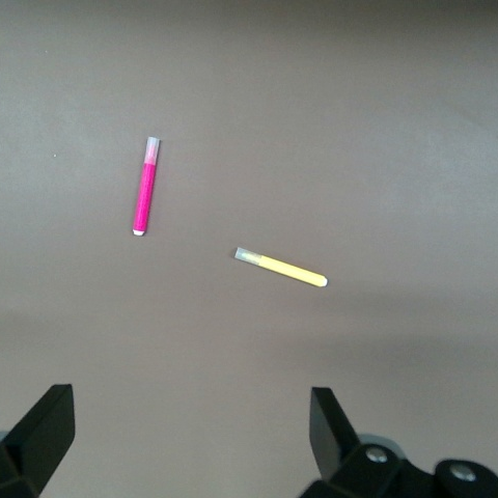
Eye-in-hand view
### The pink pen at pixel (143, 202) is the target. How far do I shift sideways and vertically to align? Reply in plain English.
9.4 centimeters left and 8.0 centimeters up, roughly.

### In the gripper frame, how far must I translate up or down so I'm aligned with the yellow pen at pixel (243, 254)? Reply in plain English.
0.8 centimeters up.

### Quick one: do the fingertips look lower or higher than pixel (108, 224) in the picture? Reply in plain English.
The fingertips are lower in the picture.

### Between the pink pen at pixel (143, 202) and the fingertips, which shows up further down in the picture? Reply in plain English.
The fingertips are further down in the picture.

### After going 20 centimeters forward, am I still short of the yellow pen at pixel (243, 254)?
yes

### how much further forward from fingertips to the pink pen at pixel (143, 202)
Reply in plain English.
Close to 39.7 centimeters.

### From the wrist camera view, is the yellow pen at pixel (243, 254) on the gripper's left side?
no

